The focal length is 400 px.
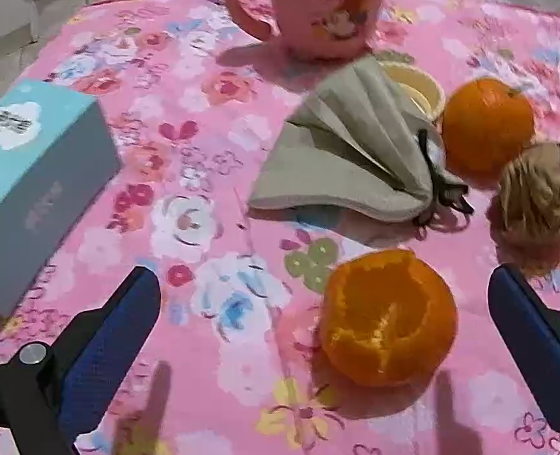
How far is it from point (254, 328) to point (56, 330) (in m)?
0.088

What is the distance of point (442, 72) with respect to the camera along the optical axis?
238 millimetres

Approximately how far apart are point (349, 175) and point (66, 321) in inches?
5.59

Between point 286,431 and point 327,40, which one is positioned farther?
point 327,40

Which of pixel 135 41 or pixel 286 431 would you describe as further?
pixel 135 41

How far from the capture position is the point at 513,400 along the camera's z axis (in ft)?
0.416

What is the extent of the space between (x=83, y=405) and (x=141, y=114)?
0.637 feet

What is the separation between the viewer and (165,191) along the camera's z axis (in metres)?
0.195

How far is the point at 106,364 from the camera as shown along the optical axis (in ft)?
0.272

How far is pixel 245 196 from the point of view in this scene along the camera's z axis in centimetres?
19.1

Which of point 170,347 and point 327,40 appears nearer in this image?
point 170,347

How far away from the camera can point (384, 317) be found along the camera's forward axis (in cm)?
11.9

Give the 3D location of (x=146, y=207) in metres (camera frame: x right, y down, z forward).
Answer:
(-0.066, -0.008, 0.190)

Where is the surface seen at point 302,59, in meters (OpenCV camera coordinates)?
(0.014, -0.111, 0.251)

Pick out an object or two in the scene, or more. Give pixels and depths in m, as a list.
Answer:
- pink cartoon-printed mug (325,4): 0.204 m
- light blue box (10,187): 0.140 m
- grey-green cloth (348,154): 0.180 m

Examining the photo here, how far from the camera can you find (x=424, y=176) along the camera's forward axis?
0.161 m

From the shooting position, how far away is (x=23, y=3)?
114.3 centimetres

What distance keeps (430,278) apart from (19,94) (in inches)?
8.40
